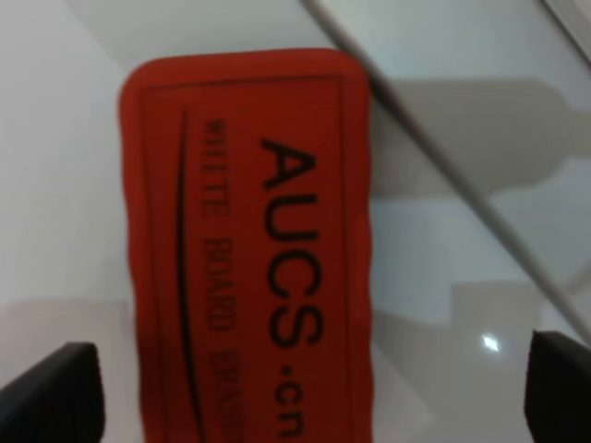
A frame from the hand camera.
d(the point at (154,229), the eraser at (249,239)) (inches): 1
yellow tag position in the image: Not in view.
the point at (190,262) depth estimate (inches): 5
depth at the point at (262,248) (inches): 5
